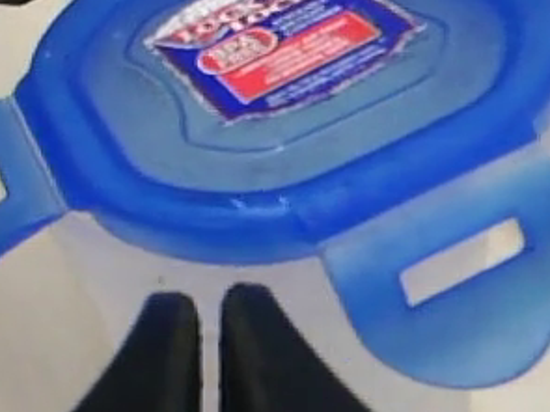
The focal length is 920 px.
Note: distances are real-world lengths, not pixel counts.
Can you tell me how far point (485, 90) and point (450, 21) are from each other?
1.7cm

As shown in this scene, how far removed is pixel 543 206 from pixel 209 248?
4.3 centimetres

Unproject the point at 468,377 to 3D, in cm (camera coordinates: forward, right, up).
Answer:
(12.4, 2.4, -2.2)

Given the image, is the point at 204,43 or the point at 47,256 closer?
the point at 204,43

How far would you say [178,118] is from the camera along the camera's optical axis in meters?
0.14

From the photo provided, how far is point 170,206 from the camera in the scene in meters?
0.12

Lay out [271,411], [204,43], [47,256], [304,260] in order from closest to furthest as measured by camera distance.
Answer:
[271,411] → [304,260] → [204,43] → [47,256]

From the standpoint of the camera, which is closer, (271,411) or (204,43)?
(271,411)

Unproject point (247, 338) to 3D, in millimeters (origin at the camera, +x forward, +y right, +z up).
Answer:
(101, -3, -14)

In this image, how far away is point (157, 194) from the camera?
126 mm

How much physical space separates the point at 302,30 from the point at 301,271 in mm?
41

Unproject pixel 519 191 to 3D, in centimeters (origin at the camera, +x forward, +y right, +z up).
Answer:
(12.4, 3.1, 0.2)

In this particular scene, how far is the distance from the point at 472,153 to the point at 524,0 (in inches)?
1.25

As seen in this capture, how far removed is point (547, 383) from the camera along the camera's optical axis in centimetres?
29.4

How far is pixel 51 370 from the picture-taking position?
0.32 m

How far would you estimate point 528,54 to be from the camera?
133 millimetres

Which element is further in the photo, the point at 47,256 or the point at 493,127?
the point at 47,256

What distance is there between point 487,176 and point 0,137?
0.239 ft

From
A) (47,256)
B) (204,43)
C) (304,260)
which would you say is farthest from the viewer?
(47,256)

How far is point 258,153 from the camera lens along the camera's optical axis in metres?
0.13

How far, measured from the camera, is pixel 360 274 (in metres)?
0.12

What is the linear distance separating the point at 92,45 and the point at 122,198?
1.45 inches

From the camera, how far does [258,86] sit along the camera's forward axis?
13.9 centimetres
